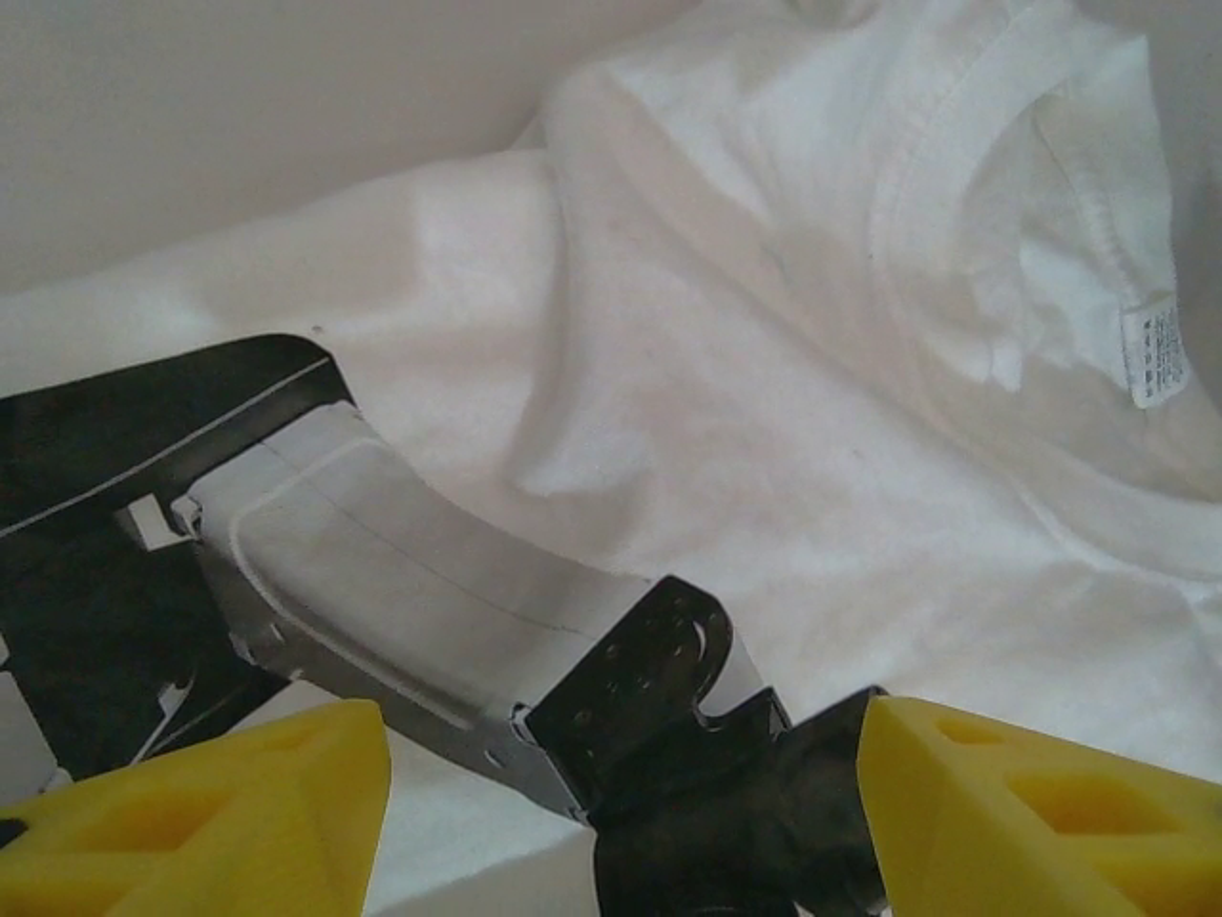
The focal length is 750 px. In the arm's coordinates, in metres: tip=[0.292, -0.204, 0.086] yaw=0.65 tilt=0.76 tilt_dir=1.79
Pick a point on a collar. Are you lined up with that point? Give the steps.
Collar: pixel (955, 191)
Spot straight below the gripper: (504, 696)
Error right in the picture ≈ 0.119 m
Error up in the picture ≈ 0.130 m
Picture right, in the arm's axes = (cos(yaw), sin(yaw)) = (cos(0.65), sin(0.65)) = (0.796, 0.605)
Picture up, in the arm's axes = (-sin(yaw), cos(yaw)) = (-0.605, 0.796)
Move = error right * picture right + error up * picture up = 0.119 * (0.796, 0.605) + 0.130 * (-0.605, 0.796) = (0.016, 0.175) m
Goal = tip + move = (0.292, -0.204) + (0.016, 0.175) = (0.308, -0.029) m
Distance to move = sqrt(0.016^2 + 0.175^2) = 0.176 m
Lined up (within 0.02 m)? 0.176 >= 0.02, so no
